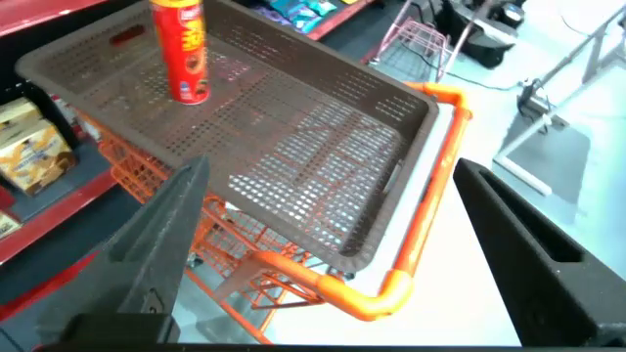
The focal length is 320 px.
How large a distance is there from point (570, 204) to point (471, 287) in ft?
2.452

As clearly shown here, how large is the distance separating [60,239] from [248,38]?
2.952ft

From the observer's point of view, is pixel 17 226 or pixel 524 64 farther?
pixel 524 64

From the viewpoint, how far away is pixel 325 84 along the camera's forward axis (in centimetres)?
59.9

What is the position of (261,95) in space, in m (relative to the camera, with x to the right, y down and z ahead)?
(-0.086, -0.144, 0.580)

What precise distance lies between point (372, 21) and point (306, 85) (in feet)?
4.772

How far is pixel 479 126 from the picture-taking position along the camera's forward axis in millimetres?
1704

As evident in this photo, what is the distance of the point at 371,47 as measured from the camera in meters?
1.710

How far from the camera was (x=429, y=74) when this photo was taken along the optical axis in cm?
187.8

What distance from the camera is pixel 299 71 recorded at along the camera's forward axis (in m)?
0.606

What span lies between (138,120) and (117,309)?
1.683ft

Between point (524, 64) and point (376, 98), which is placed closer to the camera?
point (376, 98)

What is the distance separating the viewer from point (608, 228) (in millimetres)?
1492

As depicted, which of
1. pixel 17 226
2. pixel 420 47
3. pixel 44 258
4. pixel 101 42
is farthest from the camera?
pixel 420 47

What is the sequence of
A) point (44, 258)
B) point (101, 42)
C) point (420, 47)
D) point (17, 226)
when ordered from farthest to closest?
point (420, 47)
point (44, 258)
point (17, 226)
point (101, 42)

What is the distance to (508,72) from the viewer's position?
6.568ft

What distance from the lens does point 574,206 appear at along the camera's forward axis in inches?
59.91

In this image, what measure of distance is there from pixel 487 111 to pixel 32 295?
2100mm

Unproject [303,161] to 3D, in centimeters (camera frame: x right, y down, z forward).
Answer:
(-0.9, -2.2, 51.8)

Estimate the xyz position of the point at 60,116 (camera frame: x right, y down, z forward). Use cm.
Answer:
(-54.7, -12.8, 70.3)

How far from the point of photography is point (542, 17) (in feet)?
8.111

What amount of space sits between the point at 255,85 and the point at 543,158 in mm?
1673

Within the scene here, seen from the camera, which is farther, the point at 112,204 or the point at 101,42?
the point at 112,204
